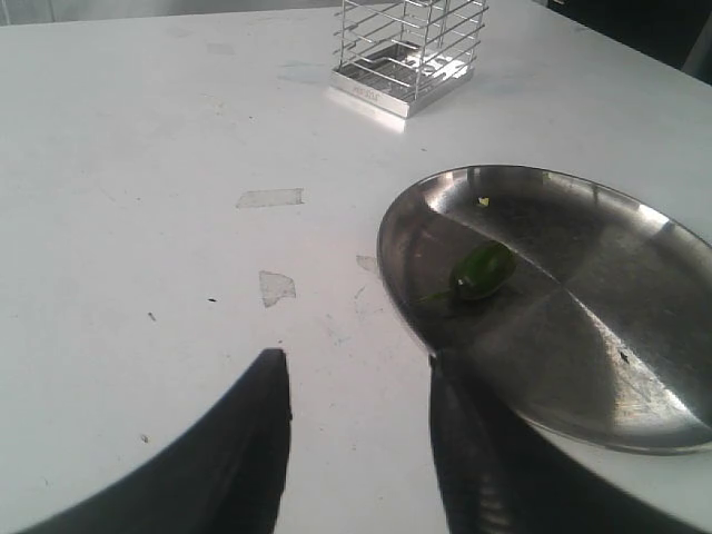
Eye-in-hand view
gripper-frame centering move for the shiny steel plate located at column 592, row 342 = right by 14.3cm, down by 10.3cm
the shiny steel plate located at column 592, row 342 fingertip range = 26.2cm
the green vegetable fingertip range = 23.6cm
